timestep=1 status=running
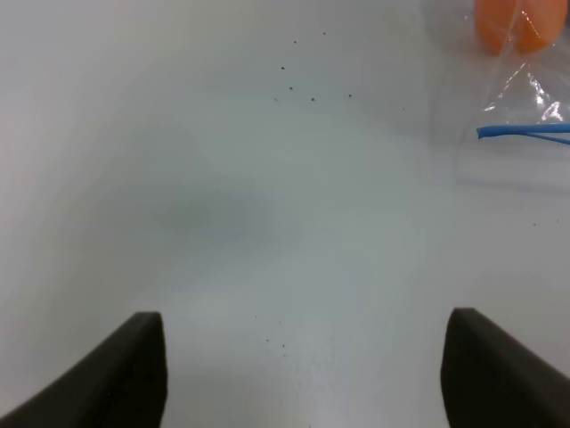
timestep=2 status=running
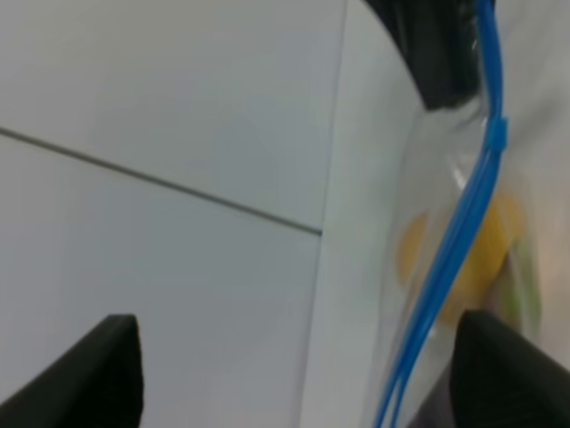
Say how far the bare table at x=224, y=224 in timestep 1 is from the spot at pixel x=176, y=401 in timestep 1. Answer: 13.0 cm
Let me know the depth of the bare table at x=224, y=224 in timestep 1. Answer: 40.7 cm
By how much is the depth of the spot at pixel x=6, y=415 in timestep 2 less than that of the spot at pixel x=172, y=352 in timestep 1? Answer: 27.2 cm
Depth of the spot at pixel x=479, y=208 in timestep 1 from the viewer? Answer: 42.4 cm
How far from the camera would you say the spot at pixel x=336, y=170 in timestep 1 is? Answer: 43.6 cm
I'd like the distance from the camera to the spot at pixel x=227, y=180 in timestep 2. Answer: 55.3 cm
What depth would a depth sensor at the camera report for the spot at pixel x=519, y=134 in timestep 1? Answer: 46.1 cm
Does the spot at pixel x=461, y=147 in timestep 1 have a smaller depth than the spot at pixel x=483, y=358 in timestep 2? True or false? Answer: False
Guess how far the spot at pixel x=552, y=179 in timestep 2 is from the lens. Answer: 37.1 cm
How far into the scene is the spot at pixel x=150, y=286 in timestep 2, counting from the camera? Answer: 49.8 cm
